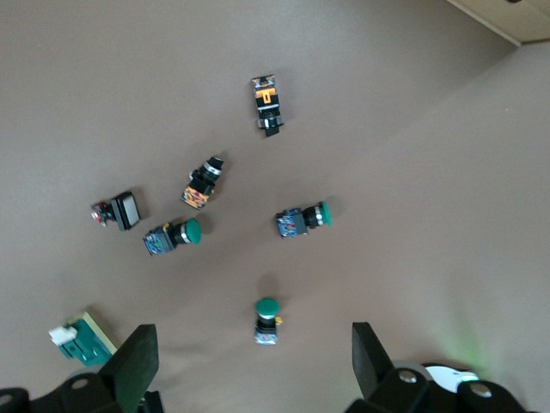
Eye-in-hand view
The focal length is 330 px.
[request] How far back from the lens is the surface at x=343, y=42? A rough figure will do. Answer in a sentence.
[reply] The z-distance from the camera to the surface at x=343, y=42 is 43cm.
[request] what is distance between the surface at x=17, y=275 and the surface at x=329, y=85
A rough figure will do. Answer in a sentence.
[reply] The surface at x=17, y=275 and the surface at x=329, y=85 sit about 57cm from each other.
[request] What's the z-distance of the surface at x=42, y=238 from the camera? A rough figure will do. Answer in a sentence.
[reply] The range from the camera to the surface at x=42, y=238 is 52cm.
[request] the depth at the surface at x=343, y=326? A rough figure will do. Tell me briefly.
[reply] From the lens, the surface at x=343, y=326 is about 60cm away.
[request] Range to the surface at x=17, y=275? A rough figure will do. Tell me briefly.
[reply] The surface at x=17, y=275 lies at roughly 54cm from the camera.
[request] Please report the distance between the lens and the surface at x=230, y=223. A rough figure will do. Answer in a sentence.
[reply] In camera coordinates, the surface at x=230, y=223 has a depth of 52cm.
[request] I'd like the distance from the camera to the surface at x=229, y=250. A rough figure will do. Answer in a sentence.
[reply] The distance between the camera and the surface at x=229, y=250 comes out to 53cm.
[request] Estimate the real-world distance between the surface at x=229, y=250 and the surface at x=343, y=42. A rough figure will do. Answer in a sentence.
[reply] The surface at x=343, y=42 lies at a distance from the surface at x=229, y=250 of about 34cm.
